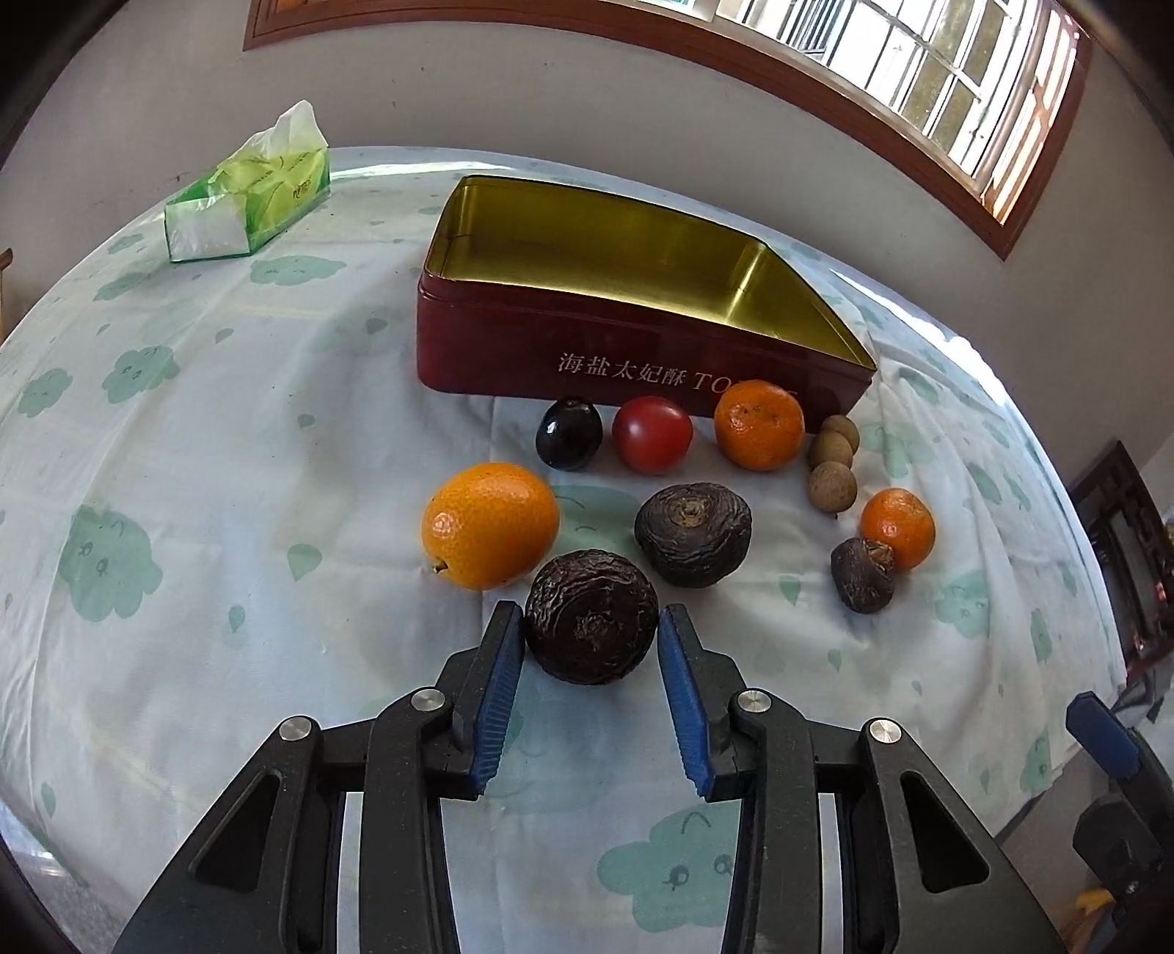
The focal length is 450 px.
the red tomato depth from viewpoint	16 centimetres
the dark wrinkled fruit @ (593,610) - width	3 centimetres
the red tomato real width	3 centimetres
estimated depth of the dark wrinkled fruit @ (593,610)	11 centimetres
